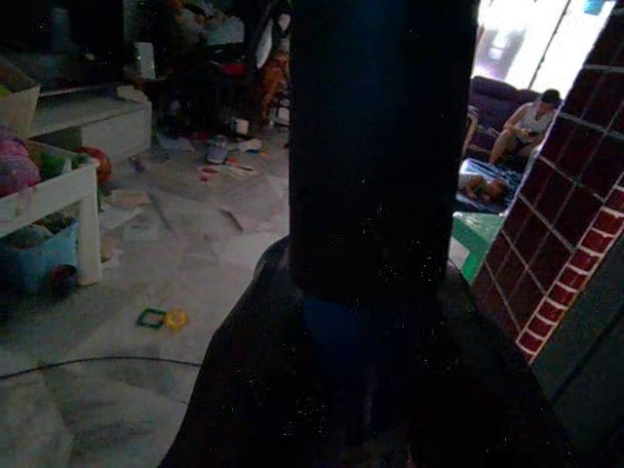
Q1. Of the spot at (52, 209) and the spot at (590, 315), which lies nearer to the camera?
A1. the spot at (590, 315)

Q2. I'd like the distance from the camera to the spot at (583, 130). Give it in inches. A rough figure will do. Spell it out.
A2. sixteen inches

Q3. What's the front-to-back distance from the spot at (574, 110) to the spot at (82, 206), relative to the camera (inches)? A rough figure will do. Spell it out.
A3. twenty-six inches

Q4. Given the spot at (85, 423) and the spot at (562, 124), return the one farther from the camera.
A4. the spot at (85, 423)

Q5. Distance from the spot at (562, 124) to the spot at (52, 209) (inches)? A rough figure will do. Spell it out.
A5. forty-two inches

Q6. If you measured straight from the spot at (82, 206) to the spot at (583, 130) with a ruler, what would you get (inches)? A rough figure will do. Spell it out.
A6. forty-five inches

